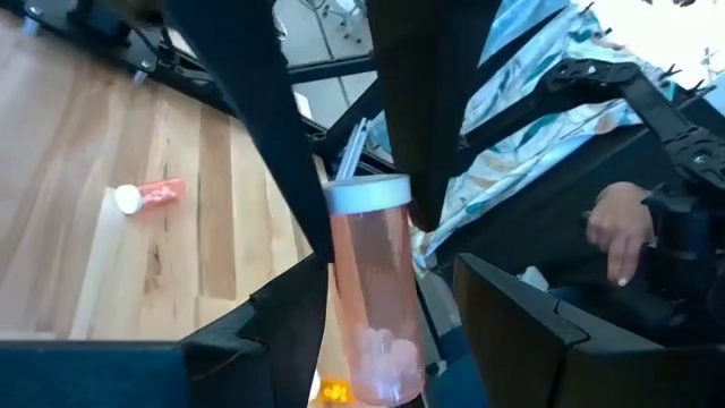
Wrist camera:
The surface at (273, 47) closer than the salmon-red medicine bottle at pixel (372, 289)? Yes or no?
yes

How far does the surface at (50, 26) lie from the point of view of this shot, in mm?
About 402 mm from the camera.

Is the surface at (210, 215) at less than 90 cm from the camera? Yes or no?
yes

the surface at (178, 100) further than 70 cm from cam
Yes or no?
no

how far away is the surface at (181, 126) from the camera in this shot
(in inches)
Looks like 18.7 in.

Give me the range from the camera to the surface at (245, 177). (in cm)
Roughly 50.1 cm from the viewpoint.

